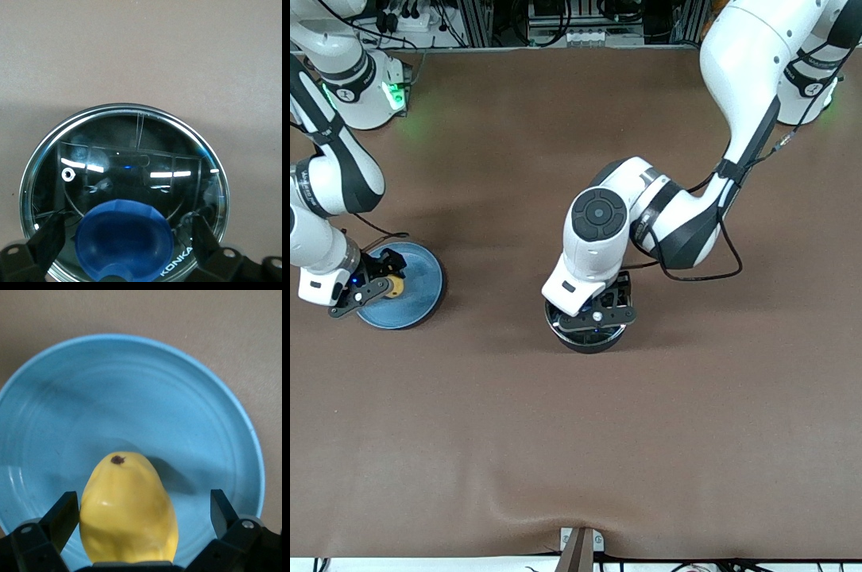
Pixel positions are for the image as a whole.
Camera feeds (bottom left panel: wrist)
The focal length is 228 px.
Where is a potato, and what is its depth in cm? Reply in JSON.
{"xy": [128, 513], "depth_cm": 13.0}
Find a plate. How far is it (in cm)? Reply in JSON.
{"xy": [192, 420], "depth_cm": 15.5}
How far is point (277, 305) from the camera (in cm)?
14.3
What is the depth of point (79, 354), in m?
0.145
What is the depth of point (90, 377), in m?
0.156
